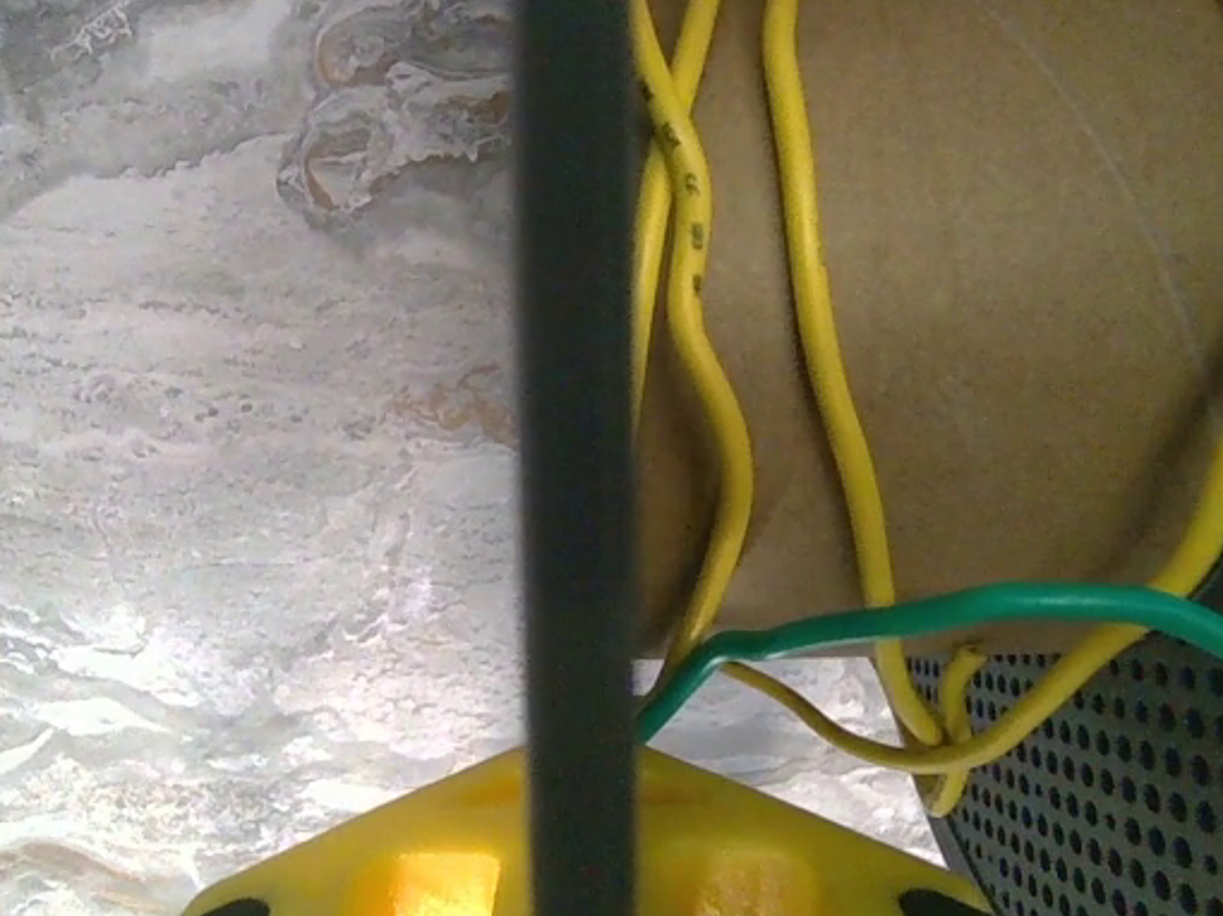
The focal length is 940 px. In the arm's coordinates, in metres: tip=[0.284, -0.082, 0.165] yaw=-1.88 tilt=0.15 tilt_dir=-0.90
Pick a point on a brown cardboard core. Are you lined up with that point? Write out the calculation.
Brown cardboard core: pixel (1046, 121)
Spot straight below the gripper: (523, 388)
Gap right in the picture ≈ 0.054 m
Gap up in the picture ≈ 0.062 m
Picture right, in the arm's axes = (cos(yaw), sin(yaw)) = (cos(-1.88), sin(-1.88)) = (-0.304, -0.953)
Picture up, in the arm's axes = (-sin(yaw), cos(yaw)) = (0.953, -0.304)
Move = gap right · picture right + gap up · picture up = 0.054 · (-0.304, -0.953) + 0.062 · (0.953, -0.304) = (0.043, -0.070) m
New position = tip + move = (0.284, -0.082) + (0.043, -0.070) = (0.327, -0.152) m
Distance to move = √(0.043² + (-0.070)²) = 0.082 m
Lined up (within 0.02 m)? 0.082 ≥ 0.02, so no
